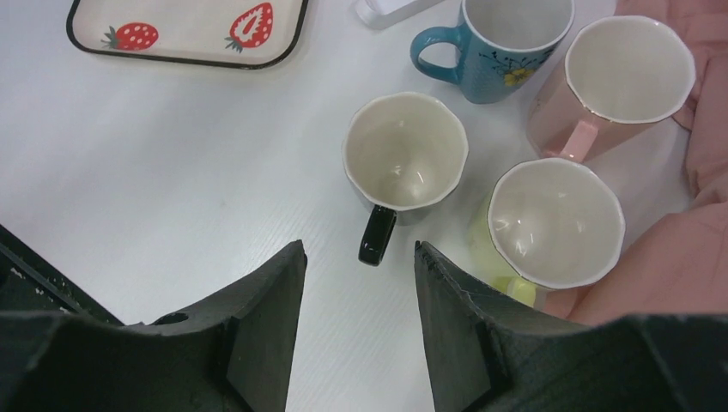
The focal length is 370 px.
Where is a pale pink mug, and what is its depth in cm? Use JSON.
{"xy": [617, 86], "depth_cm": 26.4}
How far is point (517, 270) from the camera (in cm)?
22.1
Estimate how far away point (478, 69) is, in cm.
30.0
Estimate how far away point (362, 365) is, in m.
0.32
